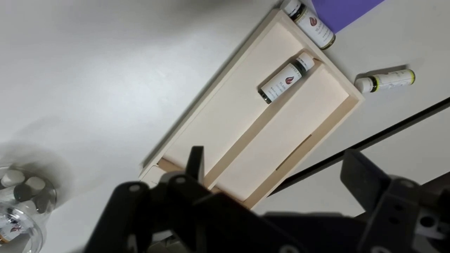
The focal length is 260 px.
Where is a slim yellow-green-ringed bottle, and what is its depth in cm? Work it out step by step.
Location: (390, 80)
Edges: (356, 87), (414, 75)
Size in the image = sqrt((414 - 356)^2 + (87 - 75)^2) = 59 px
True size: about 8.3 cm
Distance from the camera = focal length * true size / size in the image = 260 * 8.3 / 59 = 36.6 cm
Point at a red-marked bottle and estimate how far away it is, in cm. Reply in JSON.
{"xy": [312, 26], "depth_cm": 30.8}
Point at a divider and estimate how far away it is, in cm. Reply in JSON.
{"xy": [242, 144], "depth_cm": 38.2}
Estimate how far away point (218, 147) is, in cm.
38.8
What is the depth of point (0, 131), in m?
0.32
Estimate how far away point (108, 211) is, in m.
0.09
